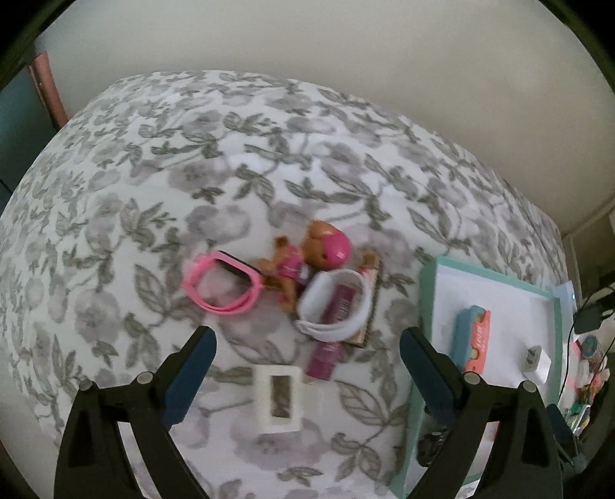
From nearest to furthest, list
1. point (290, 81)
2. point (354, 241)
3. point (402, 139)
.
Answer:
point (354, 241)
point (402, 139)
point (290, 81)

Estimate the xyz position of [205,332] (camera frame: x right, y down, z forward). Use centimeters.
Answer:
(-4.8, 3.2, 10.1)

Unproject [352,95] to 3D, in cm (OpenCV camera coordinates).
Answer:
(8.4, -30.6, 34.3)

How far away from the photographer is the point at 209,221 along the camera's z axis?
217 millimetres

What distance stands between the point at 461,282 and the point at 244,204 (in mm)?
249

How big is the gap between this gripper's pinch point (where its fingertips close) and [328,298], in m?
0.064

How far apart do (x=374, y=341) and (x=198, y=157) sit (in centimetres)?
28.4

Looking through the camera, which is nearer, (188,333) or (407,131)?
(188,333)

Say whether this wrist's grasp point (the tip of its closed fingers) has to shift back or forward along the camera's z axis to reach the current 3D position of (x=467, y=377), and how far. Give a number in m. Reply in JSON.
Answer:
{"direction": "back", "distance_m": 0.067}

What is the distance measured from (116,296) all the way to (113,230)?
7.9cm

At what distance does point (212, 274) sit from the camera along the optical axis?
0.199m

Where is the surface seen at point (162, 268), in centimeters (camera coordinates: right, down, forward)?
(-13.6, 0.4, 19.3)

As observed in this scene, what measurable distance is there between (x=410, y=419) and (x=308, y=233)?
187mm

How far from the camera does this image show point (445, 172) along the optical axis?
0.294m

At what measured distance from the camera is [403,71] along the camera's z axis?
11.50 inches

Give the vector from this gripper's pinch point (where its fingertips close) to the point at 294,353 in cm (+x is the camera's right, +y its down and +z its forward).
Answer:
(-1.0, 3.9, 5.2)

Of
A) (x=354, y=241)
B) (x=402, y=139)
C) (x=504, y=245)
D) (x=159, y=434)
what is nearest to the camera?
(x=159, y=434)

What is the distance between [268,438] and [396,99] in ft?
1.756

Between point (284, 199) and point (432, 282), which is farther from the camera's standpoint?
point (284, 199)

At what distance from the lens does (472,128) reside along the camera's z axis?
12.63 inches

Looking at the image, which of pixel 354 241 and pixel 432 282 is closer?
pixel 432 282

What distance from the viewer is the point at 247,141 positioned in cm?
26.6

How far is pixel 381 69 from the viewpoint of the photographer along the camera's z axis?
30.3 centimetres

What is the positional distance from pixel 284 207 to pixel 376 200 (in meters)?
0.102

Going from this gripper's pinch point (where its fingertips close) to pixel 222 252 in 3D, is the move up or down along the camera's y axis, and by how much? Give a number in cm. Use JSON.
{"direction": "up", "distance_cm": 4.4}

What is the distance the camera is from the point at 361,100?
339mm

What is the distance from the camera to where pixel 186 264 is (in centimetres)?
19.8
